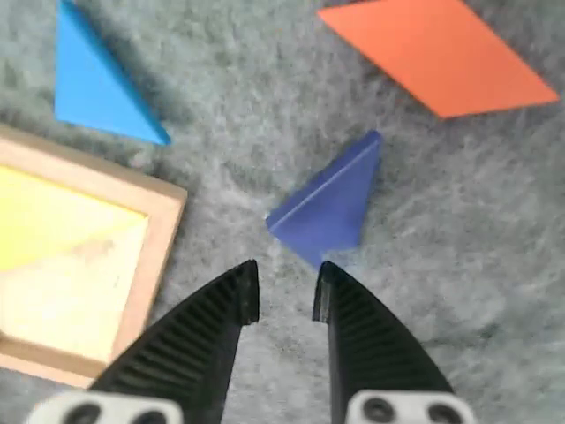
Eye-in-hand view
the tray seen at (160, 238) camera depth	14.7 centimeters
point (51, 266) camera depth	16.2 centimeters
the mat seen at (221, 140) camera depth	13.7 centimeters
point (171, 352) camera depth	8.8 centimeters
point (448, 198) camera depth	14.6 centimeters
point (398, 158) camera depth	13.8 centimeters
